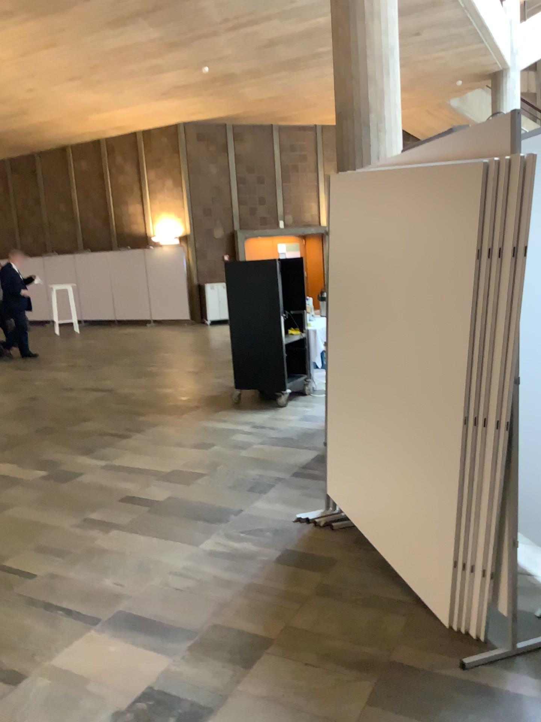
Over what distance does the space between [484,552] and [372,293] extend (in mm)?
1188

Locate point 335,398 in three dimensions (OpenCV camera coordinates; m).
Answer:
(0.34, 0.21, 3.22)

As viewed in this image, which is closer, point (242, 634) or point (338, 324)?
point (242, 634)

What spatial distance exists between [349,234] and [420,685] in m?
1.90

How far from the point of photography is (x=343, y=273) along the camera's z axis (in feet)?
9.73

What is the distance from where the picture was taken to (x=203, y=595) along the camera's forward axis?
9.07 feet

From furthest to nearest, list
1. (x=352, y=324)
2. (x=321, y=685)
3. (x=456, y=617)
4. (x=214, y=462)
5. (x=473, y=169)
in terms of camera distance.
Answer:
(x=214, y=462) > (x=352, y=324) > (x=456, y=617) > (x=321, y=685) > (x=473, y=169)

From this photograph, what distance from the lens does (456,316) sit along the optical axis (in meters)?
2.15

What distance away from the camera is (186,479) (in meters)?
4.23

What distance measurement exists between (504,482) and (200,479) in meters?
2.49

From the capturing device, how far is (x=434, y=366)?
7.62ft

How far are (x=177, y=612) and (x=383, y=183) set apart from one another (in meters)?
2.07

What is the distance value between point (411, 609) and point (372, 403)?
91 cm

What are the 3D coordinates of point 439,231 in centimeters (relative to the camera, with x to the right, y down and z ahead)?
(62, -47, 220)

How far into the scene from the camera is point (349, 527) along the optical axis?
3301 mm

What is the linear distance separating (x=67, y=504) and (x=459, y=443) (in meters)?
2.73

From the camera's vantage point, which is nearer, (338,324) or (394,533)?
(394,533)

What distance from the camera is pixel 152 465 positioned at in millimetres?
4547

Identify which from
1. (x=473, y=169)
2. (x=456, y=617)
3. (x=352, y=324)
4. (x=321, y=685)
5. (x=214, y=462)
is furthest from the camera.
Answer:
(x=214, y=462)

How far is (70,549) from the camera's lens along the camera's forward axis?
3297mm

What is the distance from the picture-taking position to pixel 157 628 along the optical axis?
2.53 meters

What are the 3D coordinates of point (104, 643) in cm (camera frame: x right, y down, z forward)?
(-69, 117, 246)

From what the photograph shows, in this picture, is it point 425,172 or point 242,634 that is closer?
point 425,172
